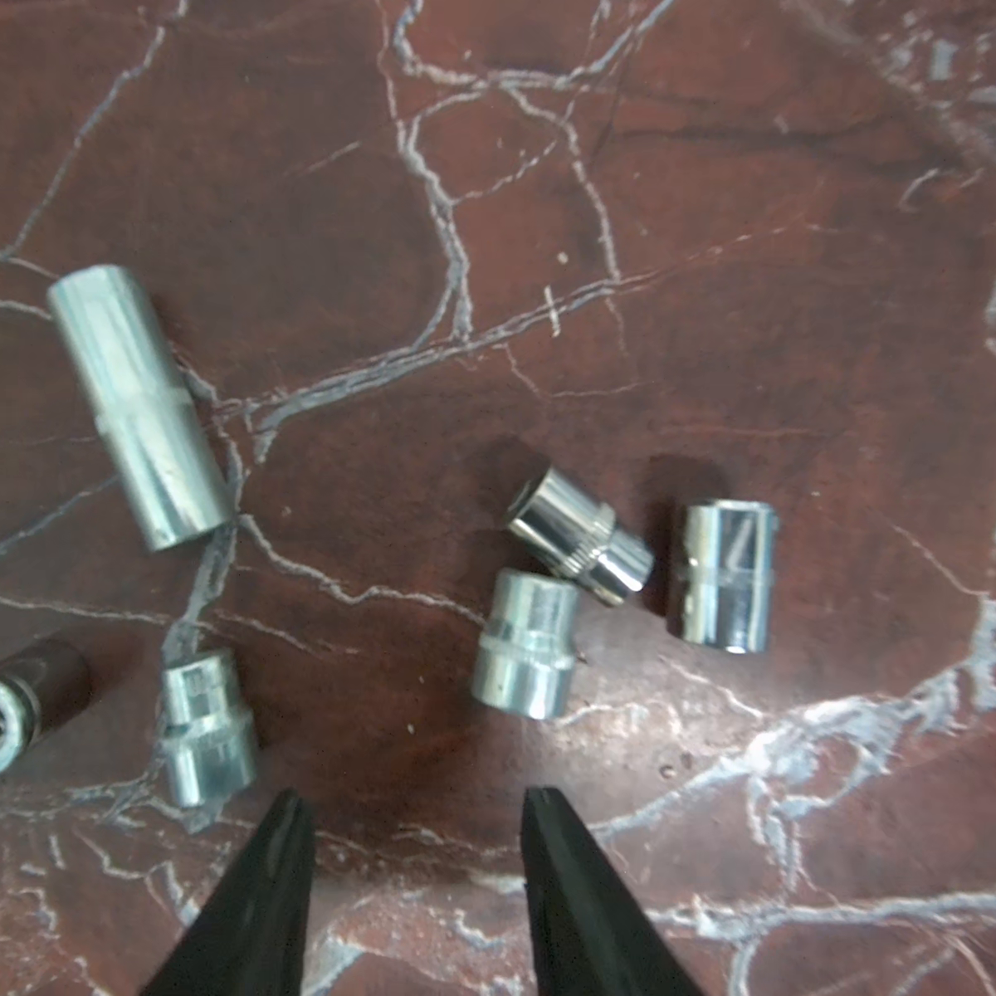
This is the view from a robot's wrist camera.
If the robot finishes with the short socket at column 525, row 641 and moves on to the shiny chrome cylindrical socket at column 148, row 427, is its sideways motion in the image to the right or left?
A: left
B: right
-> A
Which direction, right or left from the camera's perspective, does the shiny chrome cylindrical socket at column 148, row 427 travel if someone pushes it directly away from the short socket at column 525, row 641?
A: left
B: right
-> A
